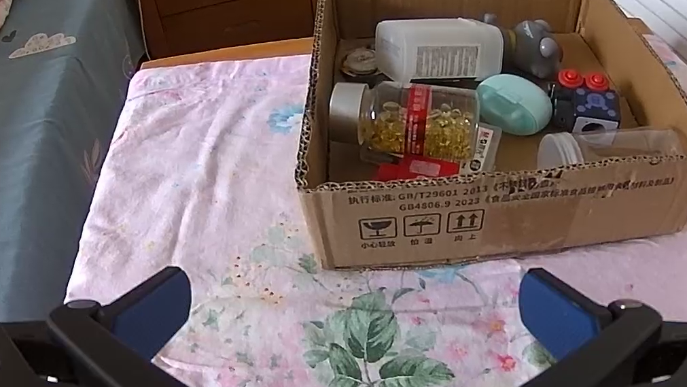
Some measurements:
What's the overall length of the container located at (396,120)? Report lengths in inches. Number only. 3.6
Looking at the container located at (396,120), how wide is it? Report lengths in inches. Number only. 1.7
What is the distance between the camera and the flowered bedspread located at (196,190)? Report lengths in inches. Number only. 14.3
